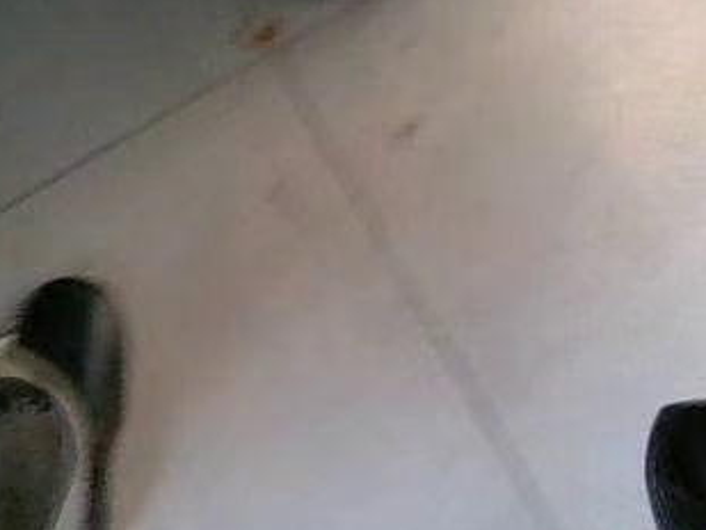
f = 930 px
Please report the distance between the lens and the pale tiled floor at (455, 135).
Answer:
Looks like 63.0 centimetres.
How far does the camera sit from pixel (478, 412)?
Answer:
It's about 64.1 centimetres away.
Quick one: depth of pixel (103, 309)?
Answer:
It's roughly 58.6 centimetres from the lens.
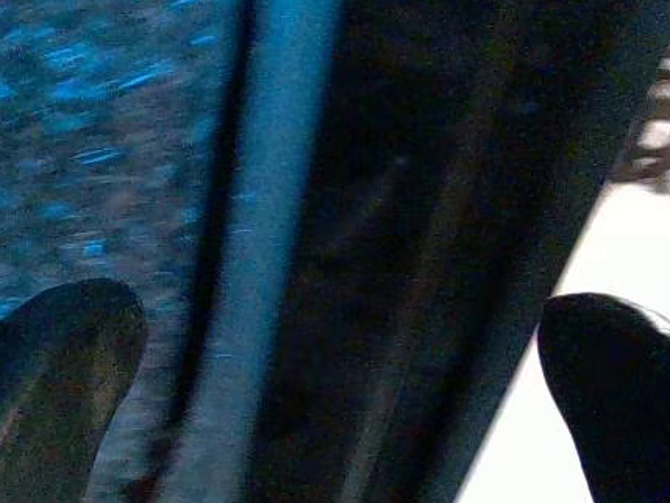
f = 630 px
Please report the distance between the lens and pixel (110, 305).
Answer:
Looks like 8.5 centimetres.
How far does the camera sit from pixel (606, 439)?
Answer:
It's about 8.6 centimetres away.
Quick one: depth of pixel (94, 280)?
Answer:
It's roughly 8.7 centimetres from the lens.
